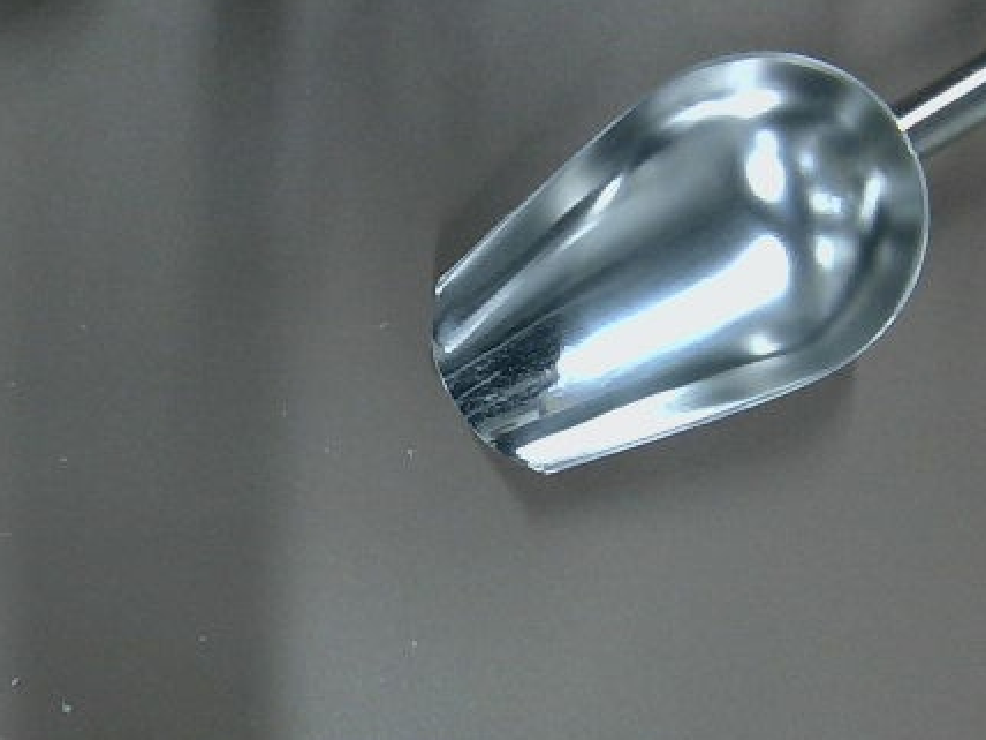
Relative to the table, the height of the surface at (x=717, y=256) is 0.023 metres.
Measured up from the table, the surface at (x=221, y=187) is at 0.000 metres.
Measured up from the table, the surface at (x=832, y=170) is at 0.030 metres.
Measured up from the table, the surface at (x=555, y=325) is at 0.017 metres.
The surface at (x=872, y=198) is 0.034 metres above the table.
